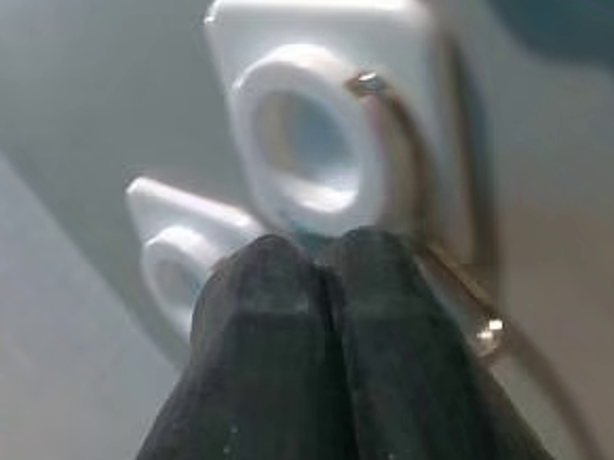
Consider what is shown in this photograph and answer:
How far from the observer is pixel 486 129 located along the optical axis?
0.337 ft

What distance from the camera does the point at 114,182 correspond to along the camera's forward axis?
179 millimetres

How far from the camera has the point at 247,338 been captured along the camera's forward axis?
7.2cm

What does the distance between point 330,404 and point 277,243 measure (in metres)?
0.033

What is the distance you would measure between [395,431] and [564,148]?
0.045 metres

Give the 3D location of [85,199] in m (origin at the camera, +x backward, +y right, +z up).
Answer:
(-0.196, -0.051, 0.007)

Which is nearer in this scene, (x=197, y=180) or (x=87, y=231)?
(x=197, y=180)

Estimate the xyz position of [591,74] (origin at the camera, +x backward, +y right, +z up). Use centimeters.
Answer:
(-8.8, 2.9, 1.6)

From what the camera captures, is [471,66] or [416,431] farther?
[471,66]

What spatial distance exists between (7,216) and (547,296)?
179 mm

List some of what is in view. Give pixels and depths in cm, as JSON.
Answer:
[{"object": "white hook", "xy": [319, 136], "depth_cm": 11.7}]

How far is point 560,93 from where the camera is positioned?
0.092 metres

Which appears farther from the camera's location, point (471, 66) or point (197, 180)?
point (197, 180)

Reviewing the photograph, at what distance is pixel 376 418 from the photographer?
66mm

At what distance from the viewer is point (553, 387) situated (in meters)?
0.116

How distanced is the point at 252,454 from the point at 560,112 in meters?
0.053

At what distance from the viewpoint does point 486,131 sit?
103 millimetres

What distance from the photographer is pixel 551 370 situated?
0.376ft
